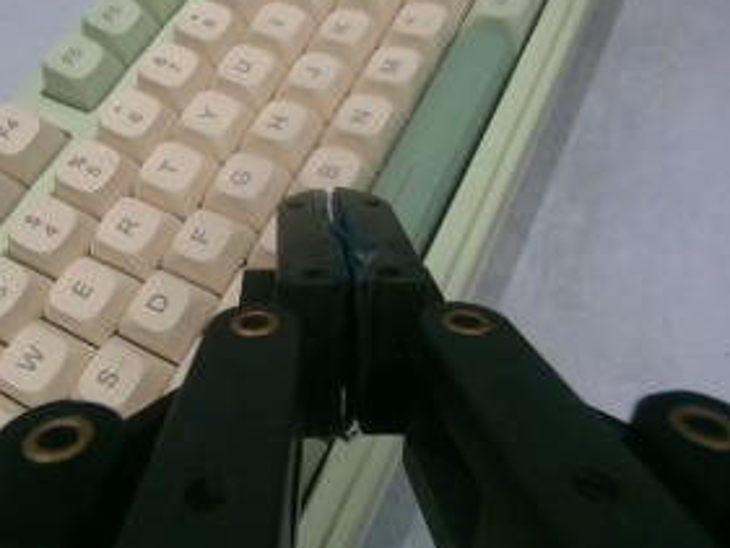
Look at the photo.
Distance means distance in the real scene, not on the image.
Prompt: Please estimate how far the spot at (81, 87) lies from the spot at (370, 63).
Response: Best guess: 8.0 centimeters.

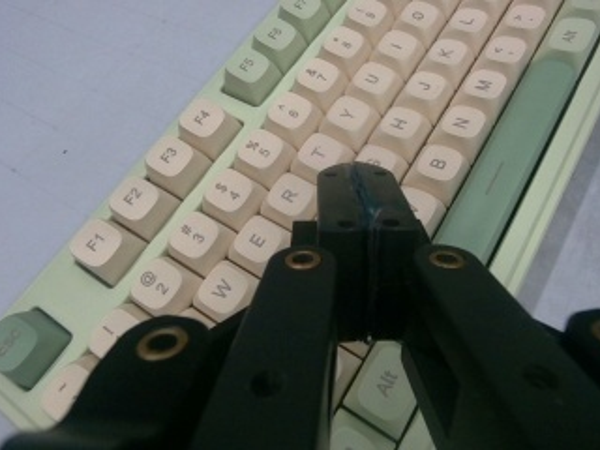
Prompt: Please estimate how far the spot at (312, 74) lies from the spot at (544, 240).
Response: Best guess: 10.6 centimeters.

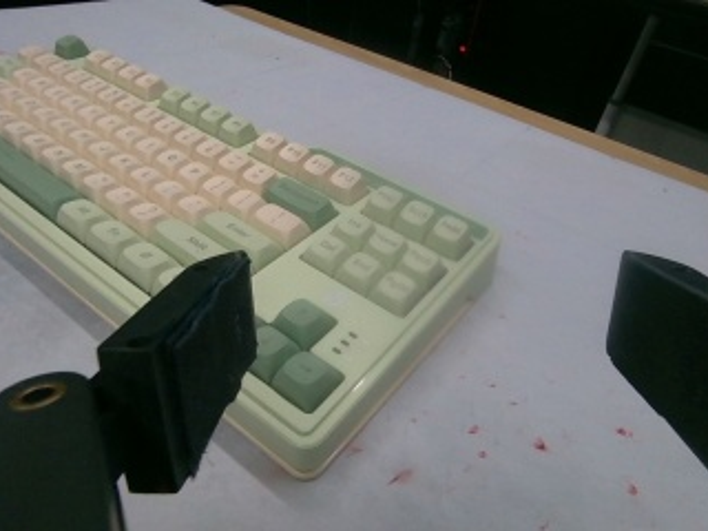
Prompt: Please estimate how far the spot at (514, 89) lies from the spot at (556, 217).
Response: Best guess: 164.8 centimeters.

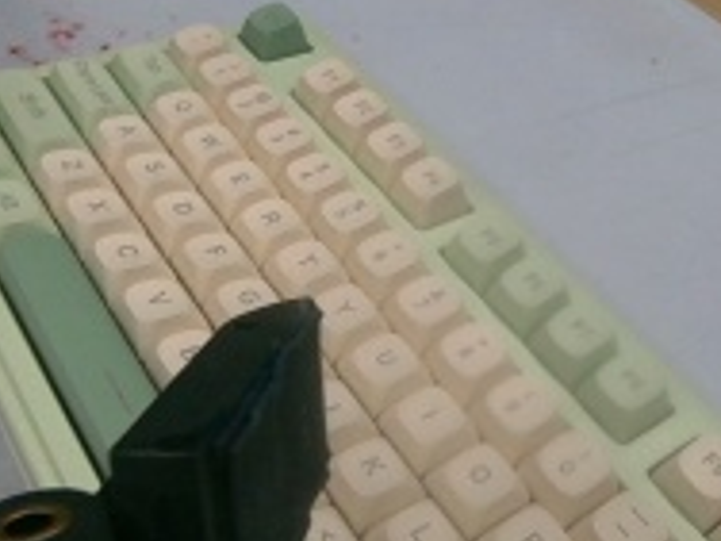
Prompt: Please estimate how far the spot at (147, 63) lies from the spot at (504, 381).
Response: Best guess: 16.0 centimeters.

